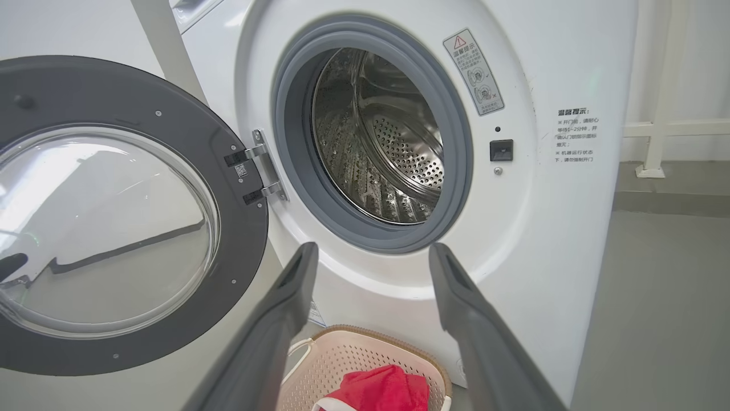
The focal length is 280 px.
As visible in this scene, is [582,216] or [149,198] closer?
[582,216]

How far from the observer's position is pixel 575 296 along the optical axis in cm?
29.9

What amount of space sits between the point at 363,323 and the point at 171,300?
343 millimetres

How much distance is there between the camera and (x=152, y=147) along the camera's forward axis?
0.404 meters

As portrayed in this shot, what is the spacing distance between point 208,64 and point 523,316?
602mm

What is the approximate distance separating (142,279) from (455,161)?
494mm

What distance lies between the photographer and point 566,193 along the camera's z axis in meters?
0.260

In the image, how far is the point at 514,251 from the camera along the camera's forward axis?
1.033ft

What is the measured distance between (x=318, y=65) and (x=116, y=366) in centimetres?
55.8

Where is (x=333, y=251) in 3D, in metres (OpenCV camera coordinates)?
(-0.062, 0.086, 0.545)

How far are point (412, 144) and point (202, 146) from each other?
0.470 m

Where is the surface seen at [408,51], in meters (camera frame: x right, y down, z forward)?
(0.046, -0.167, 0.294)

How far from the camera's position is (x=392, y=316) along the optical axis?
494 mm

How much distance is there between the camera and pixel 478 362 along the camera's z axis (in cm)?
6.0

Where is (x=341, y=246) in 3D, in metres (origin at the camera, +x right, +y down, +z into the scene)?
(-0.045, 0.075, 0.527)

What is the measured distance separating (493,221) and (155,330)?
53.5cm

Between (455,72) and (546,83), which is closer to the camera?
(546,83)

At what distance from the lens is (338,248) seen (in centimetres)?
53.4

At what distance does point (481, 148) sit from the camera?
30.4 cm

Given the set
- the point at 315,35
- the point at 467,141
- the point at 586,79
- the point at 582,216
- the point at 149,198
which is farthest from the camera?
the point at 149,198

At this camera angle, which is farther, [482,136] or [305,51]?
[305,51]

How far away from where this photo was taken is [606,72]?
20.6cm

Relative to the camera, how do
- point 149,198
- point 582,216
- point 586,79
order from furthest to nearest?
point 149,198 > point 582,216 > point 586,79
